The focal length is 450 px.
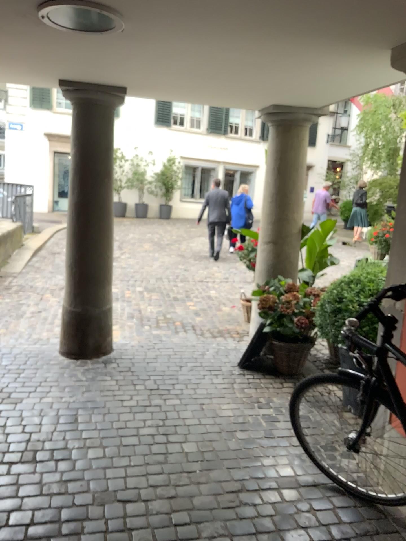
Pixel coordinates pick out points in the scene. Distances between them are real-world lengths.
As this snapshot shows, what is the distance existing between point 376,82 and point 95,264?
7.96 feet

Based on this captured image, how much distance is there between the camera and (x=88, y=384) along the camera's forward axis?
3229mm

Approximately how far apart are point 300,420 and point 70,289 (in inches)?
82.1

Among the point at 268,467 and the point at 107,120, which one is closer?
the point at 268,467

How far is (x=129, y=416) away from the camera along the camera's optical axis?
2.81m

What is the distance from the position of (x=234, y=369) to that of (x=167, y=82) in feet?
7.47

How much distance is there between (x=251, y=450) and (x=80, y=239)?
211 cm

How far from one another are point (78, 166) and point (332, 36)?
2.22 m

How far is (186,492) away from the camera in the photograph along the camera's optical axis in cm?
214

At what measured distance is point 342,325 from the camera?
2861 millimetres

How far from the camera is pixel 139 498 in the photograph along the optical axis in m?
2.07

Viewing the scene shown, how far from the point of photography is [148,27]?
209 cm

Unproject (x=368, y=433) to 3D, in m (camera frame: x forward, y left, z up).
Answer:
(2.16, -0.79, -0.81)

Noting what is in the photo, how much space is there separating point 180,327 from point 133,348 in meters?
0.75

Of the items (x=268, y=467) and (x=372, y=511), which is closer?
(x=372, y=511)

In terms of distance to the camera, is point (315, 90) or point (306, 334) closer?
point (315, 90)

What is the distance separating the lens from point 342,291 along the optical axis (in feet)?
9.66

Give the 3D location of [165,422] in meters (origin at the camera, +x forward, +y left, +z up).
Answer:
(2.76, 0.23, -0.97)

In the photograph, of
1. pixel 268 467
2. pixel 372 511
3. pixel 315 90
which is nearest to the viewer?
pixel 372 511

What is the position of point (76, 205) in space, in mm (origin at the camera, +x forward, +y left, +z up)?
(3623, 1011, 478)

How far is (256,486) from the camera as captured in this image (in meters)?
2.23

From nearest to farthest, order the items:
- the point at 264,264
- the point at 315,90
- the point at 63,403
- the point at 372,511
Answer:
the point at 372,511, the point at 63,403, the point at 315,90, the point at 264,264

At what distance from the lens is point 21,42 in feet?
8.18
